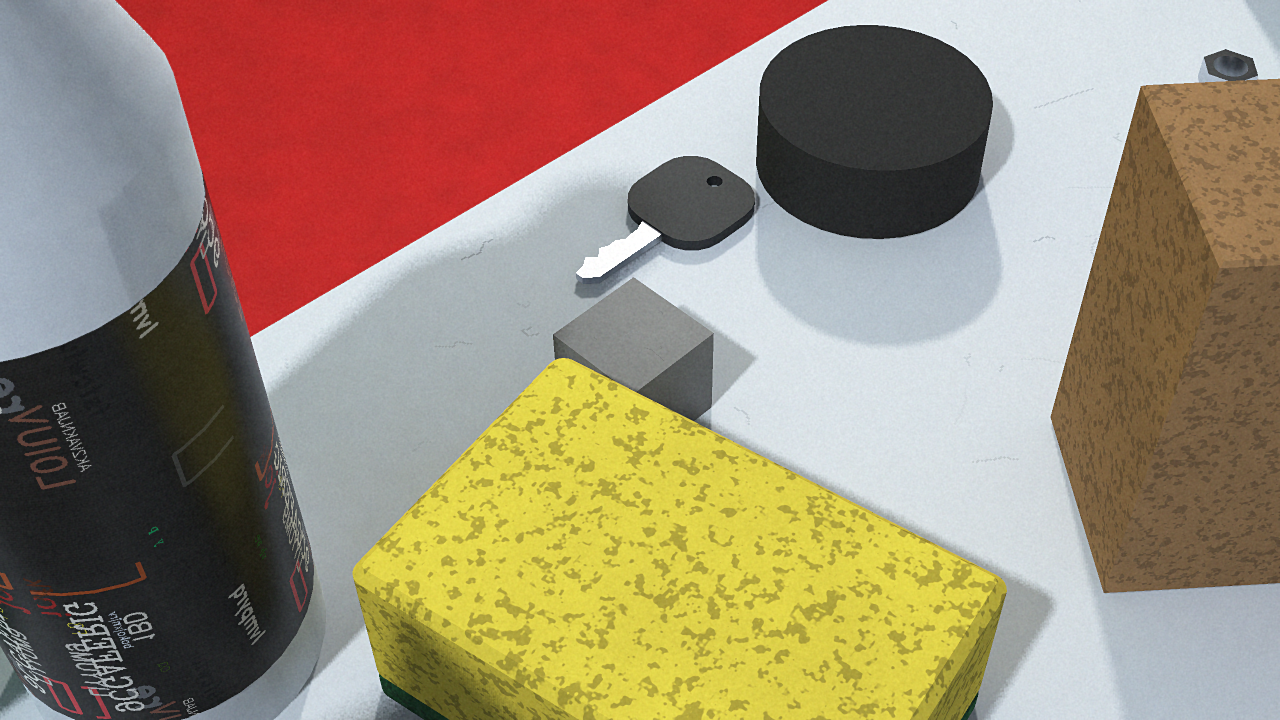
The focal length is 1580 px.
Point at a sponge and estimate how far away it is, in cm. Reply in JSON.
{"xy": [660, 581], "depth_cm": 27.1}
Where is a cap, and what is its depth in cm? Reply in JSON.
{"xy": [872, 130], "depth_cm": 37.9}
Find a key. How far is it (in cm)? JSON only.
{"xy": [677, 213], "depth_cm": 38.8}
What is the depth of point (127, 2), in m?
1.683
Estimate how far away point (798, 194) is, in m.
0.385
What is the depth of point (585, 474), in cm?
28.7
